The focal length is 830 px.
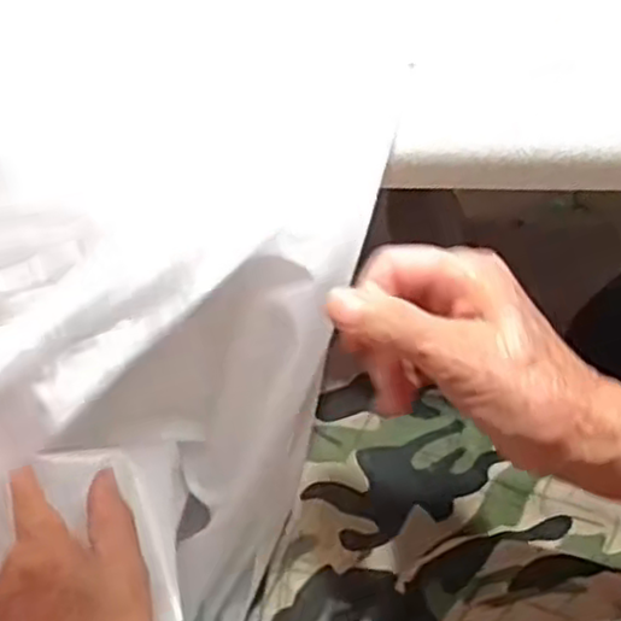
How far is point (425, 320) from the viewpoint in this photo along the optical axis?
0.318m

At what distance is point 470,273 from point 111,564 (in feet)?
0.614

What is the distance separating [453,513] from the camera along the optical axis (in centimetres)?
48.8

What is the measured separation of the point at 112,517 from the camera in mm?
366

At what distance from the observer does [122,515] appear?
0.369m

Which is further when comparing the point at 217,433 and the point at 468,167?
the point at 217,433

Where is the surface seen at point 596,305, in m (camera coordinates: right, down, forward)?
(0.204, -0.003, 0.582)

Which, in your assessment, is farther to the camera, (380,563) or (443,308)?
(380,563)

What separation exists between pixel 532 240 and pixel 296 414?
0.599 m

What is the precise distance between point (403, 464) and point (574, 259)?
1.595ft

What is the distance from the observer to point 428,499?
19.42 inches

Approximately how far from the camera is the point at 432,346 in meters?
0.314

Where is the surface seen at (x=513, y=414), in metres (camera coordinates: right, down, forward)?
(0.076, 0.039, 0.306)

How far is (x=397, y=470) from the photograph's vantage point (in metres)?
0.504

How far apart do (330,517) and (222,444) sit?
0.250 feet

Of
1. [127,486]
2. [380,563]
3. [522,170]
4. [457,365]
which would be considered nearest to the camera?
[457,365]

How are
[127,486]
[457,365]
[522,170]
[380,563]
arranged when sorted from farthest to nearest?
[380,563] → [127,486] → [522,170] → [457,365]

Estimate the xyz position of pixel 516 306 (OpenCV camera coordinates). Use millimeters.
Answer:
(80, -1, 318)

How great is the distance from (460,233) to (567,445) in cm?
64.1

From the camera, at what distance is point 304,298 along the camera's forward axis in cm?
35.6

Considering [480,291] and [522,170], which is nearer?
[480,291]

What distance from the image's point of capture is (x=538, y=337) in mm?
314

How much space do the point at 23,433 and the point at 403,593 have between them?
0.904 feet
